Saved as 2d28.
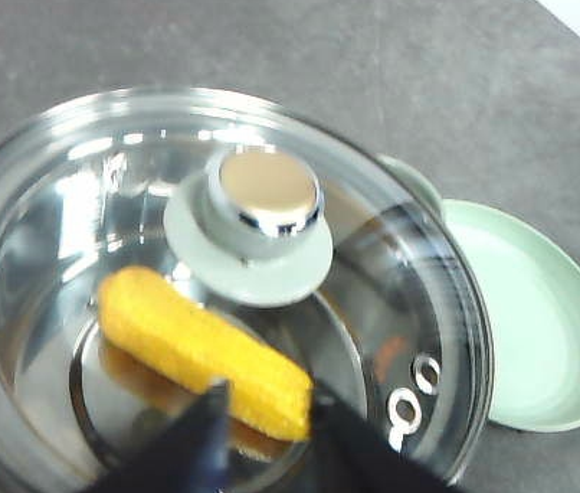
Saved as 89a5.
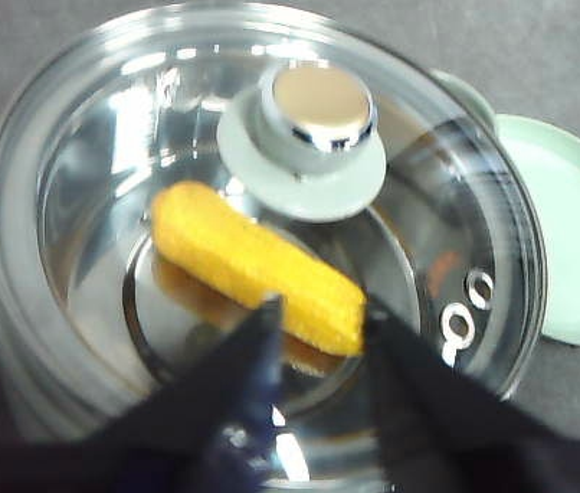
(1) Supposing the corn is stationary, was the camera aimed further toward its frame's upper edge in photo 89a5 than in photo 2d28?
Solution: No.
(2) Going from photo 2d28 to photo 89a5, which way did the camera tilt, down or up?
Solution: Down.
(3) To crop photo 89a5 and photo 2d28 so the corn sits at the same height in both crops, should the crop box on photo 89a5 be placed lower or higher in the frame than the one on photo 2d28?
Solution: Higher.
